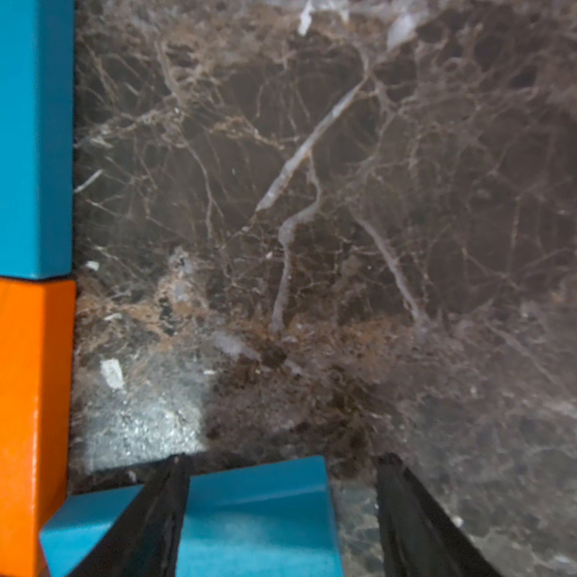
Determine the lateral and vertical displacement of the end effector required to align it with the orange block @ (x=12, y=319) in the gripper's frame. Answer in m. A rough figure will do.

To center the orange block @ (x=12, y=319) on the tool axis, the gripper moves 0.08 m to the left and 0.04 m up.

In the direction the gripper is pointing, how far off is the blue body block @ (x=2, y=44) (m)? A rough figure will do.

About 0.03 m, forward only.

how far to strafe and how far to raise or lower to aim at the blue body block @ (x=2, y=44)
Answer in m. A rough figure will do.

0.07 m to the left and 0.10 m up, roughly.

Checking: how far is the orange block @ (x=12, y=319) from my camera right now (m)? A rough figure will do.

I'd say 0.09 m.

